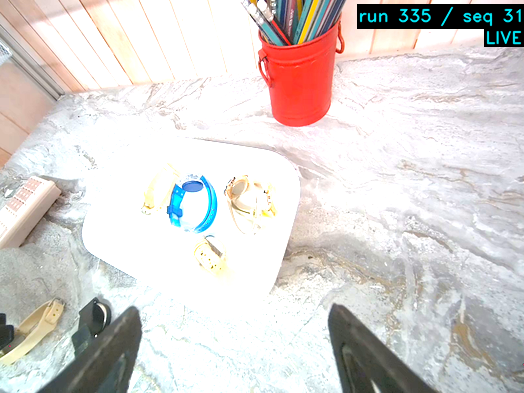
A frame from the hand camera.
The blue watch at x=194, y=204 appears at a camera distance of 12.3 inches.
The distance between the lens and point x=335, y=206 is 10.9 inches.
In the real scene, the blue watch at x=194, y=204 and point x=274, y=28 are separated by 8.9 inches, point to point.
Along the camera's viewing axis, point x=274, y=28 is 9.3 inches out.
